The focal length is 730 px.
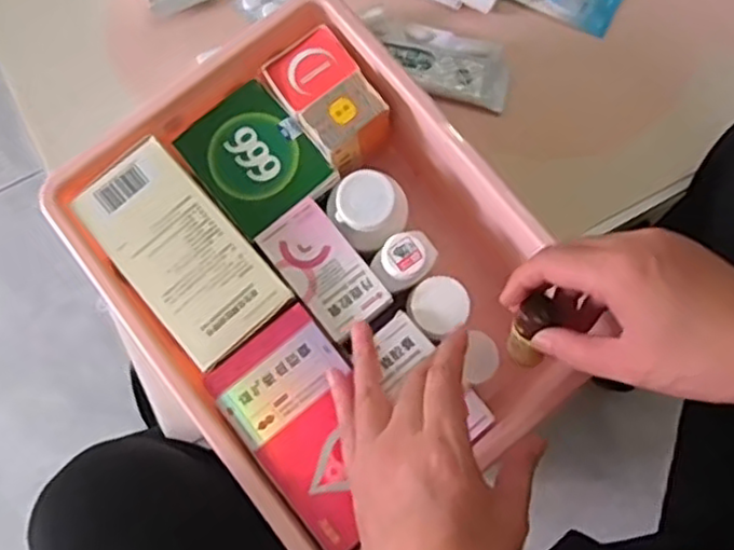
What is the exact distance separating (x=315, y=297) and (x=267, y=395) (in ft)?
0.219

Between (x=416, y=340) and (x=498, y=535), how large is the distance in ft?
0.444

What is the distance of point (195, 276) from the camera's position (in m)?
0.447

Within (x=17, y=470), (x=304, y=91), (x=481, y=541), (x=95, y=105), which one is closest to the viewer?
(x=481, y=541)

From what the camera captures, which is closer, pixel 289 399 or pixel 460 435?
pixel 460 435

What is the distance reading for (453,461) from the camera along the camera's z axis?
1.155 ft

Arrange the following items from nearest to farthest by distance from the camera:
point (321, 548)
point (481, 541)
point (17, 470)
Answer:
point (481, 541)
point (321, 548)
point (17, 470)

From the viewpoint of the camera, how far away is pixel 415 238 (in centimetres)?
45.6

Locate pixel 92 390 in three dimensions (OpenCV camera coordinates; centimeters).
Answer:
(-32.4, 13.5, 87.0)

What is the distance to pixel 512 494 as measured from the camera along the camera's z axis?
1.261 ft

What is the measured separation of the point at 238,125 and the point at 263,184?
45mm

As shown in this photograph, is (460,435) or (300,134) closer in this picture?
(460,435)

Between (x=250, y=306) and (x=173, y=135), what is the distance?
0.457 feet

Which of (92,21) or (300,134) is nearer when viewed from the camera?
(300,134)

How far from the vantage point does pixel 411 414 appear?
0.380m

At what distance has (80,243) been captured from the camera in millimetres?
450

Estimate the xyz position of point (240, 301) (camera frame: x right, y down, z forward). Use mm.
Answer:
(-77, 15, 445)

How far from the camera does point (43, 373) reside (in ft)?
2.902

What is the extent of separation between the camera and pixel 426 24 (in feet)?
1.889

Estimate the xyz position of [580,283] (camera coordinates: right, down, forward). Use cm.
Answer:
(10.3, 0.3, 35.6)

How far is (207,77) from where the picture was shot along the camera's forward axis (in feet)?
1.589

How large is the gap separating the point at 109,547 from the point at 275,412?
0.379ft

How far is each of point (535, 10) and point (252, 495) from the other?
42.6 centimetres
